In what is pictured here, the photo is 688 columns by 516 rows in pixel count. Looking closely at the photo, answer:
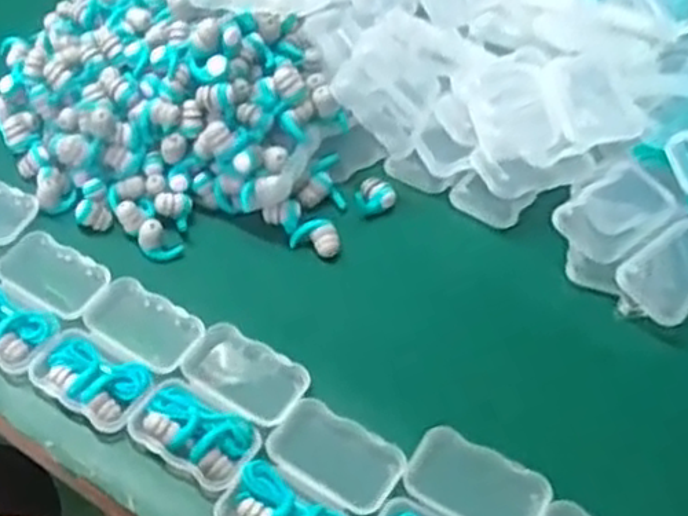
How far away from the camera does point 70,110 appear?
19.21 inches

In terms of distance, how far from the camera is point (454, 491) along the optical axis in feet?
1.33

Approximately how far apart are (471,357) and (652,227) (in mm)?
105

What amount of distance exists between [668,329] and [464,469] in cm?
13.6

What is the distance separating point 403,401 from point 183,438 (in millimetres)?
129

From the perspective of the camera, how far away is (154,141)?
1.568ft

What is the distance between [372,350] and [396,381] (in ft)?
0.07

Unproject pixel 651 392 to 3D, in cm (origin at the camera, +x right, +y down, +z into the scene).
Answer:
(13.8, 6.5, 47.3)

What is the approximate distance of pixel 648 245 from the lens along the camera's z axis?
1.629 ft

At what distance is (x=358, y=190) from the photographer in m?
0.51

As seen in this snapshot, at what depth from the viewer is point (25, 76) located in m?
0.49

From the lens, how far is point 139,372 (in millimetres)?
411

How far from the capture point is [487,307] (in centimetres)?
50.1

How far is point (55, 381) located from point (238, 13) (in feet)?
0.72

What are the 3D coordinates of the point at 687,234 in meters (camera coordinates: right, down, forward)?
(0.157, -0.008, 0.495)

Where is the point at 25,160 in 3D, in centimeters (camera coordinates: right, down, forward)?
(-17.6, -5.6, 49.0)

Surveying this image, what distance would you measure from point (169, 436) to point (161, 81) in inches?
7.40

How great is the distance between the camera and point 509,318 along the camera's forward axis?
0.50 meters
